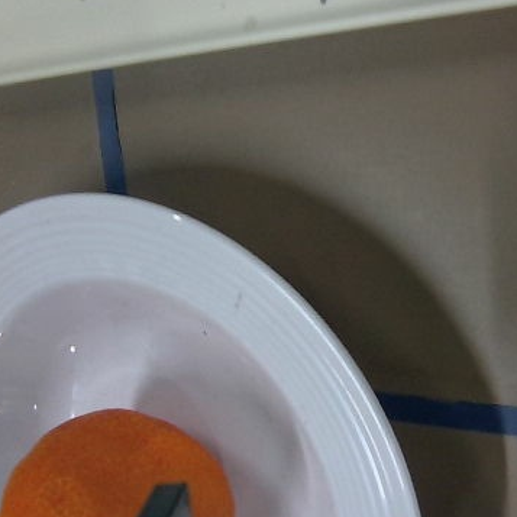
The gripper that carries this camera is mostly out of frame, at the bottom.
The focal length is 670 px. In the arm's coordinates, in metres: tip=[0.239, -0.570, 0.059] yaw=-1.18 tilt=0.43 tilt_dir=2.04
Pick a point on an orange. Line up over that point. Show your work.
Orange: at (106, 498)
Spot straight below the gripper: (459, 406)
Gap right in the picture ≈ -0.092 m
Gap up in the picture ≈ -0.021 m
Picture right, in the arm's axes = (cos(yaw), sin(yaw)) = (cos(-1.18), sin(-1.18)) = (0.381, -0.925)
Picture up, in the arm's axes = (-sin(yaw), cos(yaw)) = (0.925, 0.381)
Move = gap right × picture right + gap up × picture up = -0.092 × (0.381, -0.925) + (-0.021) × (0.925, 0.381) = (-0.054, 0.077) m
New position = tip + move = (0.239, -0.570) + (-0.054, 0.077) = (0.185, -0.493) m
Distance to move = √((-0.054)² + 0.077²) = 0.094 m
Already lined up (within 0.02 m)? 0.094 ≥ 0.02, so no
